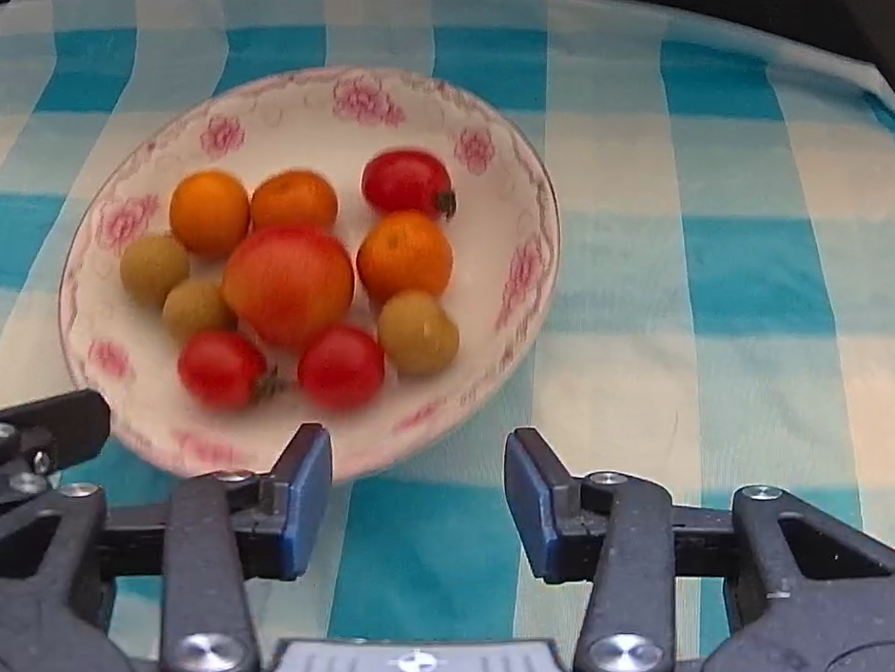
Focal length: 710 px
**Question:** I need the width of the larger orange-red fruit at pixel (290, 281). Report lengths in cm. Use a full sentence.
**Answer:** The real-world width of the larger orange-red fruit at pixel (290, 281) is close to 4.0 cm.

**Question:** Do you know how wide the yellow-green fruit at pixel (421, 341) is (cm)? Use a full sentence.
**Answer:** To grasp the yellow-green fruit at pixel (421, 341), the gripper must open about 2.3 cm.

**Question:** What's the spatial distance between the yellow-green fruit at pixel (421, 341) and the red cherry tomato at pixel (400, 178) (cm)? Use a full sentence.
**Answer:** The estimated distance from the red cherry tomato at pixel (400, 178) to the yellow-green fruit at pixel (421, 341) is 6.7 cm.

